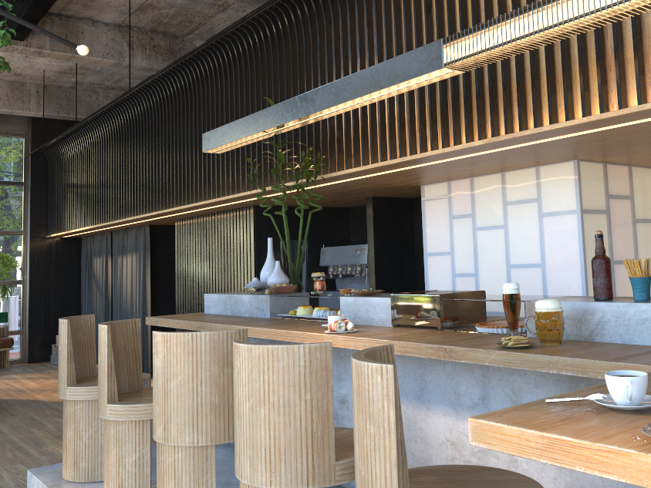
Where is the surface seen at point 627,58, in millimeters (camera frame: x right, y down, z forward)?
(1442, -887, 3108)

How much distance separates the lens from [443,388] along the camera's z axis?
10.7ft

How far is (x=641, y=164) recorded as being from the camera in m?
4.83

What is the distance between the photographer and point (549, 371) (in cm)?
227

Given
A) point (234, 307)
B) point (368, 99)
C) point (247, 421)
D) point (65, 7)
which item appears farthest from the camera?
point (65, 7)

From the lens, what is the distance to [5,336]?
451 inches

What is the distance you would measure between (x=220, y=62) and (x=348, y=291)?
139 inches

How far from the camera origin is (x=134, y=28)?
8699mm

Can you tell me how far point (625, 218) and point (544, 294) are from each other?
0.83 metres

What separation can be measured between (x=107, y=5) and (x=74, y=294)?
227 inches

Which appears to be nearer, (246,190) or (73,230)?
(246,190)

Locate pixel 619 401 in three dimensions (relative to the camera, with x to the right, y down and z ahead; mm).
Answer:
(626, 336, 1432)

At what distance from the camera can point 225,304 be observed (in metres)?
5.17

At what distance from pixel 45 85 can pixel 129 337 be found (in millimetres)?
8538

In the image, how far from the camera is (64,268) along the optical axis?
12059mm

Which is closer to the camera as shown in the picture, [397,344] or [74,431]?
[397,344]

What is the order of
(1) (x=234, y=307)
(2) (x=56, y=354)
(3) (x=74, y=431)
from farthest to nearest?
(2) (x=56, y=354), (1) (x=234, y=307), (3) (x=74, y=431)

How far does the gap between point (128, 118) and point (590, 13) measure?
710cm

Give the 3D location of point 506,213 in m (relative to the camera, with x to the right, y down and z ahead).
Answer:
(1.35, -0.23, 5.00)

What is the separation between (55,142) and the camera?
11.1 meters

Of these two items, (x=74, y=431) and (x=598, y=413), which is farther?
(x=74, y=431)

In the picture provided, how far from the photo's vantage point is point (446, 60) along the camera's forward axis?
3.21m

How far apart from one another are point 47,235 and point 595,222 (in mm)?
9794
